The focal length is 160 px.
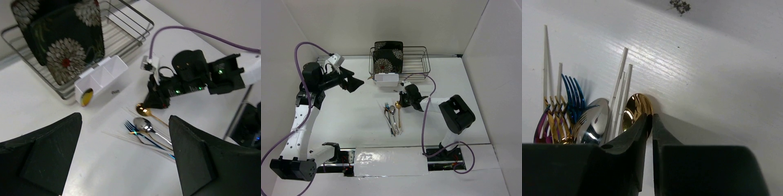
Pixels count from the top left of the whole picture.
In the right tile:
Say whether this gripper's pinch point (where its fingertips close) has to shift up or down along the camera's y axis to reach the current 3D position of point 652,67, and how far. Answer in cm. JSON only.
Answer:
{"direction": "up", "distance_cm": 4.7}

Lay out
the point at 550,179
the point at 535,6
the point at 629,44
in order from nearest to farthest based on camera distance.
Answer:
the point at 550,179 < the point at 629,44 < the point at 535,6

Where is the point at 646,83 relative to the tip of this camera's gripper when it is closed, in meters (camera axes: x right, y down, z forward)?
(-0.003, -0.032, 0.007)

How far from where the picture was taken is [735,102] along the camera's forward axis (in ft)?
0.451

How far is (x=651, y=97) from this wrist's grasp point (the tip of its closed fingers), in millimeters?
20

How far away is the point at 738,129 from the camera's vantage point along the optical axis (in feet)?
0.455

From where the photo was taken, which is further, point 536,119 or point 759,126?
point 536,119

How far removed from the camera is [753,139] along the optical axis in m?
0.136

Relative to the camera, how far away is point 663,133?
0.094 m

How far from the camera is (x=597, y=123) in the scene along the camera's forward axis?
0.560 ft

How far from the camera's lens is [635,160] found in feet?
0.259

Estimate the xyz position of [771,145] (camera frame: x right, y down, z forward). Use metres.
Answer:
(0.097, 0.041, 0.133)

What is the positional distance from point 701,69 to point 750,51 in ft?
0.136

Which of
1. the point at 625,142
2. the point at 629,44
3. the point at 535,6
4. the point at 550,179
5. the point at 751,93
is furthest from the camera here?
the point at 535,6

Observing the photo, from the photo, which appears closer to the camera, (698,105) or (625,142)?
(625,142)

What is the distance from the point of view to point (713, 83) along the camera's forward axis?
14.1cm

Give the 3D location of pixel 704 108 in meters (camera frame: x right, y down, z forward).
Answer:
(0.044, 0.010, 0.145)

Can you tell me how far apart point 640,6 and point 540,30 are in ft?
0.406

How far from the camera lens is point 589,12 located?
16.5 cm

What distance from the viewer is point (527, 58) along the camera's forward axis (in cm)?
19.1

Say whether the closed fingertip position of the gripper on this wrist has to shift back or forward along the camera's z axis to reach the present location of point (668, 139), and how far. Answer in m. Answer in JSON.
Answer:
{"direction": "back", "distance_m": 0.064}

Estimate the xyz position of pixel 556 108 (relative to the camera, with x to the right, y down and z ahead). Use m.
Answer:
(-0.105, 0.013, 0.167)

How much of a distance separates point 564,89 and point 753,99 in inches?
7.64

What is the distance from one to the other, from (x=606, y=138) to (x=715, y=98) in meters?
0.118

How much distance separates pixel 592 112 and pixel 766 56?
0.564 ft

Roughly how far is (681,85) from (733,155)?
0.118 m
